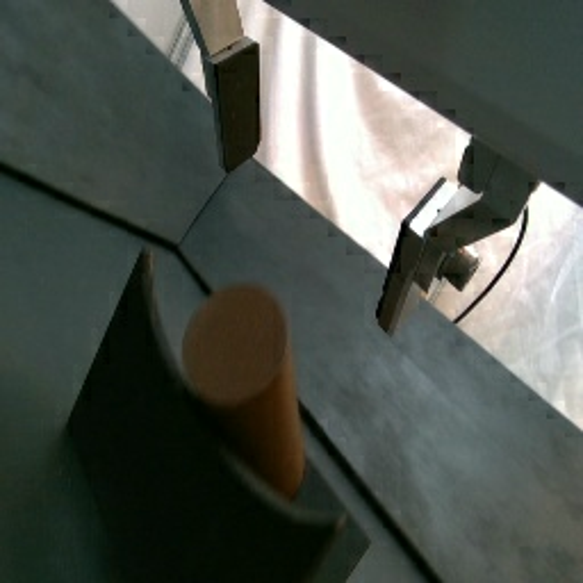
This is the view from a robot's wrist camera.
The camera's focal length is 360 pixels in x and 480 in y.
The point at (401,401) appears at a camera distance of 359 mm.
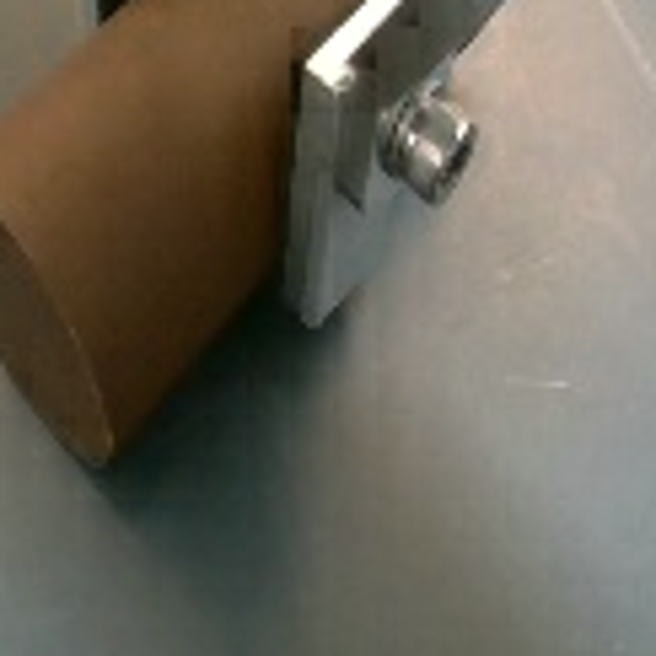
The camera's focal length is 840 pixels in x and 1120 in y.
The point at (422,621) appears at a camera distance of 129 mm.
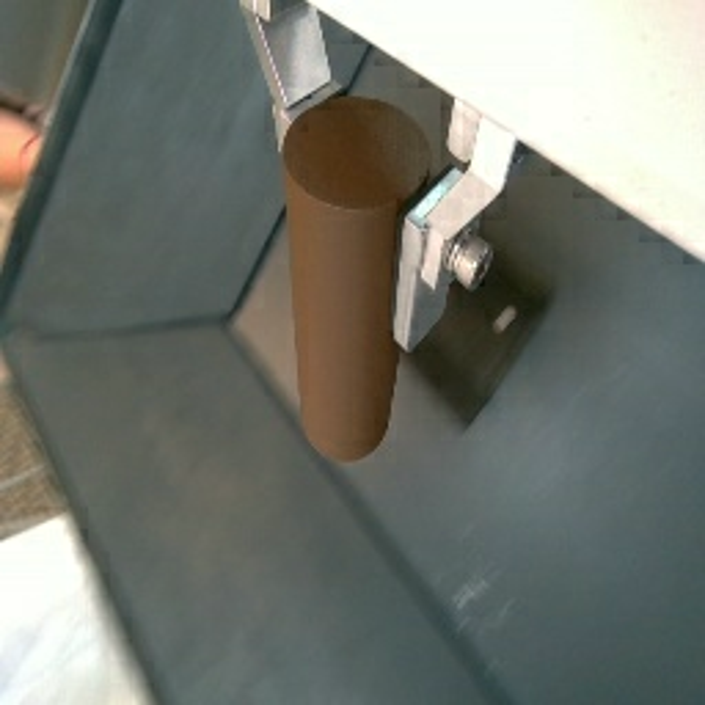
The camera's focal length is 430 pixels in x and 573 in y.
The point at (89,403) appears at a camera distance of 445 mm.
